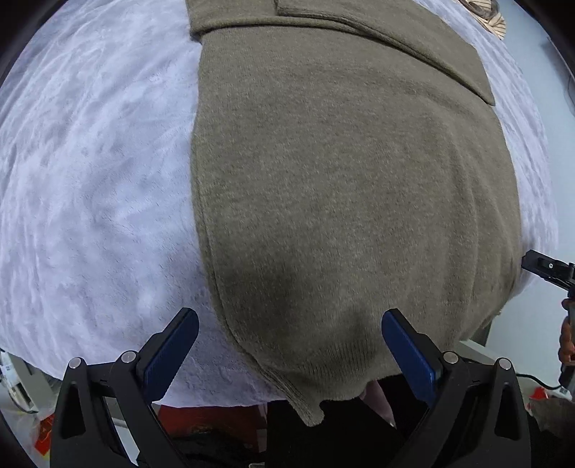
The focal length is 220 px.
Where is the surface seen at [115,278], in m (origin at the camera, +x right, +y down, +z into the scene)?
(-0.139, 0.028, 0.137)

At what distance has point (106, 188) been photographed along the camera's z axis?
12.8 centimetres

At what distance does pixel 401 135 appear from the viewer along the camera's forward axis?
0.139 m

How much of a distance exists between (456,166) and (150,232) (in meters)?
0.267

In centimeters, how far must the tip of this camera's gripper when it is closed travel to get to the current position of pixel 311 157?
8.9

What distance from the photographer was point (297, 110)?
0.128 meters

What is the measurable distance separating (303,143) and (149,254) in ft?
0.439

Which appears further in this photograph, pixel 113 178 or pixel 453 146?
pixel 453 146

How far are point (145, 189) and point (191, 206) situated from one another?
0.135 feet

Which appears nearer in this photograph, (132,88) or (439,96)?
(132,88)

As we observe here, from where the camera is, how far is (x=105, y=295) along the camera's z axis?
13.6cm

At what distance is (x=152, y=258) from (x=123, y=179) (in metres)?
0.067

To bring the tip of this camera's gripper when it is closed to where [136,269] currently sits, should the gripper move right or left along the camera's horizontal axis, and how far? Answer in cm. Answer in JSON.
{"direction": "left", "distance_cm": 11.7}

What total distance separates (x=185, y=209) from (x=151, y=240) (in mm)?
36

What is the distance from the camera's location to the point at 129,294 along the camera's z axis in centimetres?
14.1

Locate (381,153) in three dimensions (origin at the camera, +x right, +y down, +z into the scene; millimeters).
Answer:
(65, -63, 137)

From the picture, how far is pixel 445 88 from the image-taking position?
150mm

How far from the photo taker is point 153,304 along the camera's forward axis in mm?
146

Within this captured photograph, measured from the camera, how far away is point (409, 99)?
13.8 centimetres

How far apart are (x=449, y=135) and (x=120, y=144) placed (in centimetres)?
29.3

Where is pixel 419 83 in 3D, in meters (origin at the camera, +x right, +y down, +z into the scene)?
(0.125, -0.152, 0.141)

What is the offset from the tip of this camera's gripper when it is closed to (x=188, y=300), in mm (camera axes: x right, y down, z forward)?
(-75, 9, 21)

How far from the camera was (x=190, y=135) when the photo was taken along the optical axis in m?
0.141
